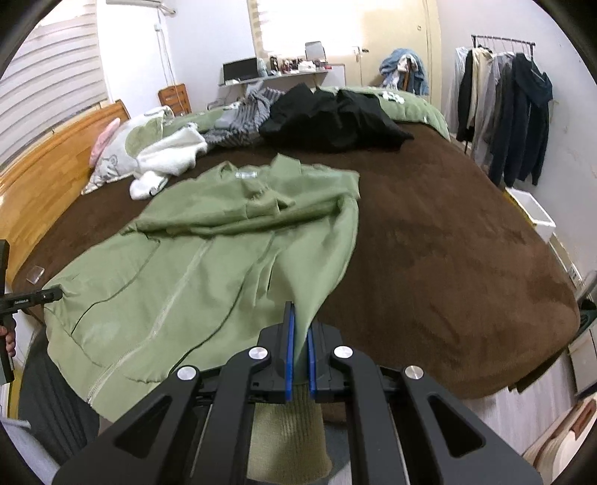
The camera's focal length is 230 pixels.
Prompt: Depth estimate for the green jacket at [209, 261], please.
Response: 32.5 centimeters

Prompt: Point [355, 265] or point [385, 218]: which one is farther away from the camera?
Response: Point [385, 218]

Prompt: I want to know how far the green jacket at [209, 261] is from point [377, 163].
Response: 51.2 centimeters

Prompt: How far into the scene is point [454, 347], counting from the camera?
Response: 20.3 centimeters

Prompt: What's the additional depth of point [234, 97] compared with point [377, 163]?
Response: 132.1 centimeters

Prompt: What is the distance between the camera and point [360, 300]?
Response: 27.8 centimeters

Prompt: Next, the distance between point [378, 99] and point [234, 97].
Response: 189.7 centimeters

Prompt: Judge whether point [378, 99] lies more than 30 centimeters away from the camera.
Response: Yes

